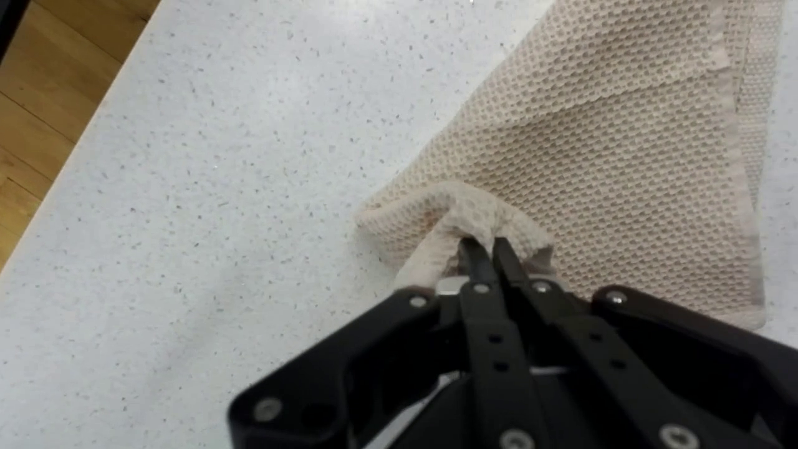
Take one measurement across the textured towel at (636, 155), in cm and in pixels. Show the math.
Physical size ≈ 19.2 cm
Opposite edges: (428, 143), (761, 163)
Apparent size = sqrt((761 - 428)^2 + (163 - 143)^2) = 334 px
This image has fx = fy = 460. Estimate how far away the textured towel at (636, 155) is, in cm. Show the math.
Depth = focal length * physical size / apparent size = 460 * 19.2 / 334 = 26.4 cm
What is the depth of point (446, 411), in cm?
8.4
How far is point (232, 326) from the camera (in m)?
0.288
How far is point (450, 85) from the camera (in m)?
0.261
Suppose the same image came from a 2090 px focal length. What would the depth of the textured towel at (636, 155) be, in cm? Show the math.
Depth = focal length * physical size / apparent size = 2090 * 19.2 / 334 = 120.1 cm
